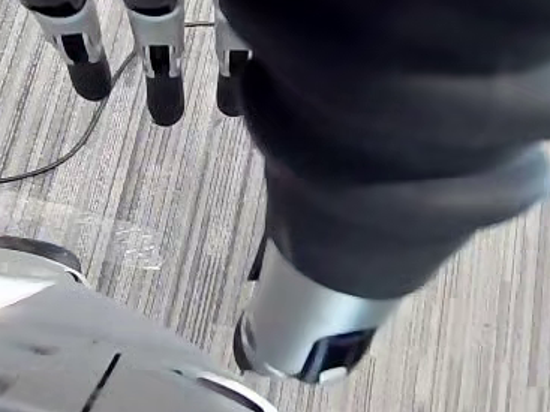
What distance is pixel (301, 346) from the camera at? Measure in mm. Answer: 119
What distance is pixel (239, 294) from the camera at? Measure in mm. Answer: 725
What distance is pixel (481, 201) from the camera at? Measure in mm. Answer: 81
What distance is pixel (185, 222) from the camera at? Measure in mm. Answer: 676
